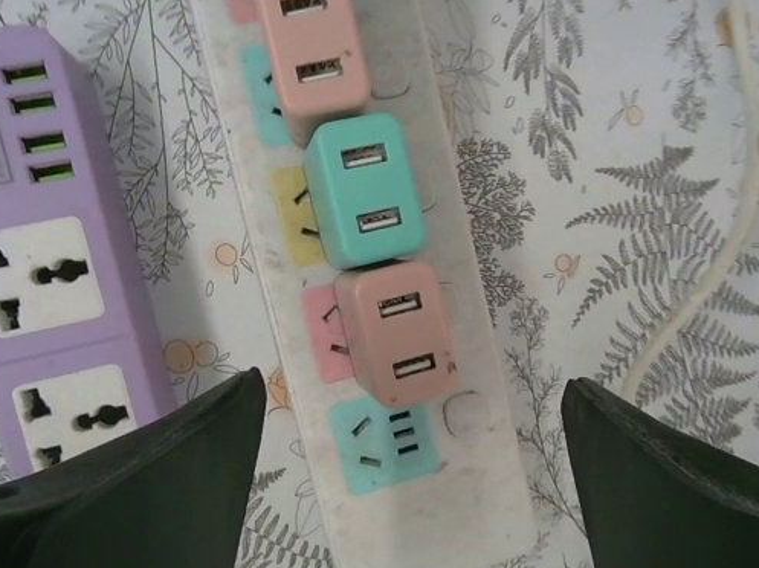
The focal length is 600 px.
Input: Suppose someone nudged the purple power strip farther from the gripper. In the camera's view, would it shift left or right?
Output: left
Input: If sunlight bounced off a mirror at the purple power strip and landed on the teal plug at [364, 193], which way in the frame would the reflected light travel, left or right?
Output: right
